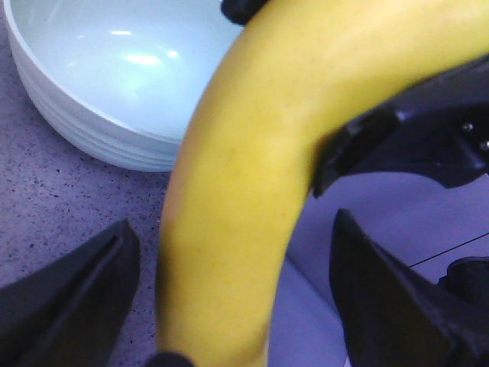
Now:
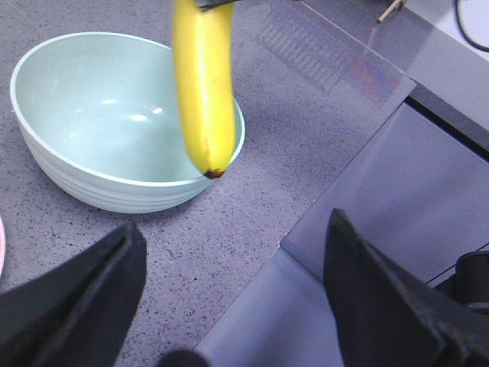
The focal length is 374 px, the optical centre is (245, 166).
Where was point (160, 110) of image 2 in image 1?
[176, 54]
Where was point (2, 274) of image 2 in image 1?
out of view
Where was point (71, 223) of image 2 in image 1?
[58, 171]
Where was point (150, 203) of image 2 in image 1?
[161, 164]
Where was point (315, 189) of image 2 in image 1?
hidden
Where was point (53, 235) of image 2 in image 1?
[36, 182]
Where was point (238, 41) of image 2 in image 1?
out of view
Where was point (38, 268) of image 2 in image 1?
[14, 220]
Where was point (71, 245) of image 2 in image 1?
[56, 196]
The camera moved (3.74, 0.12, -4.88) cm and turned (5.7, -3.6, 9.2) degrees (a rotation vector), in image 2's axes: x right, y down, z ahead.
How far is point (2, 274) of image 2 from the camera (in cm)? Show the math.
In image 1: out of view, so can't triangulate
Depth by eye ≈ 28.3 cm
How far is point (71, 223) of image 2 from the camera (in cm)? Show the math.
In image 1: (58, 171)
Lens distortion: small
With the camera's turn undone = (58, 171) rotated by (-5.7, 3.6, -9.2) degrees = (91, 235)
Parallax in x = 91 − 71 = 20 px
Pixels from centre = 91 − 245 = -154 px
Depth = (focal length × move right − pixels from centre × move ahead) / parallax = (374 × 3.74 − (-154) × (-4.88)) / 20 = (1398.76 − 751.52) / 20 = 647.24 / 20 = 32.4 cm
